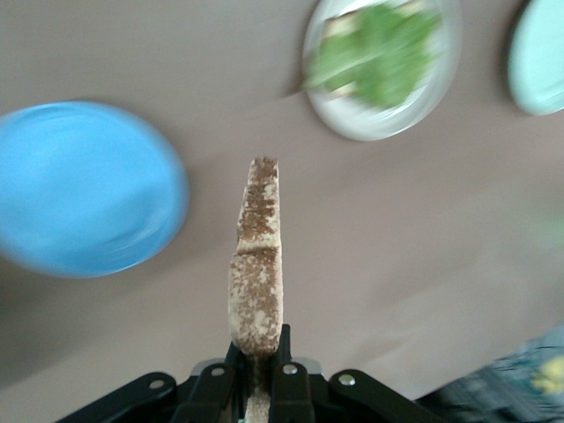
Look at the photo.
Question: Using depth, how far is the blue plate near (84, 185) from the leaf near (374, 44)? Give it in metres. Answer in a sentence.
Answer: As the crow flies, the blue plate near (84, 185) to the leaf near (374, 44) is 0.380 metres.

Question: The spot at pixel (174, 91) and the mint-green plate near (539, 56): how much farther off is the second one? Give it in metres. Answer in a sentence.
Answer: The distance from the camera to the mint-green plate near (539, 56) exceeds that to the spot at pixel (174, 91) by 0.125 metres.

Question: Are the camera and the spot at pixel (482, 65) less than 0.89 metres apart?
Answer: yes

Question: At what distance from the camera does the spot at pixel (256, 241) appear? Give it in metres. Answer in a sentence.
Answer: The camera is separated from the spot at pixel (256, 241) by 0.144 metres.

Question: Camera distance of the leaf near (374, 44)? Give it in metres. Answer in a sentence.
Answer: As far as I can tell, the leaf near (374, 44) is 0.415 metres from the camera.

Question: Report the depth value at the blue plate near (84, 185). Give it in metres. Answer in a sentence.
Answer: Along the camera's viewing axis, the blue plate near (84, 185) is 0.384 metres out.

